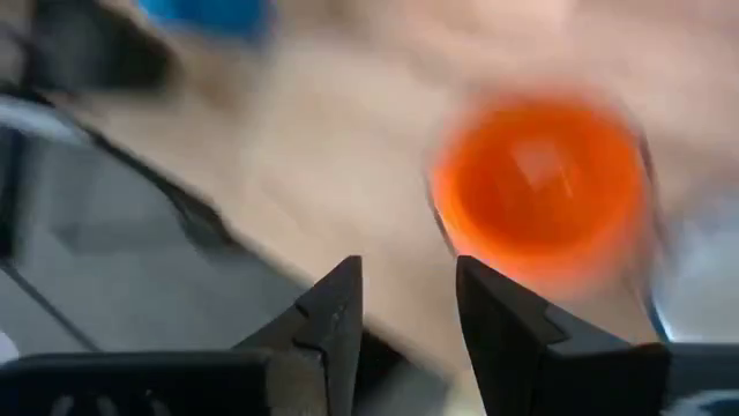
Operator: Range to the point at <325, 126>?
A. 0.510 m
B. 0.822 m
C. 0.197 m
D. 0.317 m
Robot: D.
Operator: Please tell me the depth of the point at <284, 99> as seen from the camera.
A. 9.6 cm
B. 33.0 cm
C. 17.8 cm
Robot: B.
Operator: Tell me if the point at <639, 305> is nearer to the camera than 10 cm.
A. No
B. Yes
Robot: A.
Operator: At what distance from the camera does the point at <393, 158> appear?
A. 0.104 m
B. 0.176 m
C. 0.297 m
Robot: C.
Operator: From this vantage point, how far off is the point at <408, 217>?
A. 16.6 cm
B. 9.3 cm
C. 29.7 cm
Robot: C.
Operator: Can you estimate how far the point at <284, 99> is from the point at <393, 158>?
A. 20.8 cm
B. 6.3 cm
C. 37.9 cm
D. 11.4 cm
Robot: D.
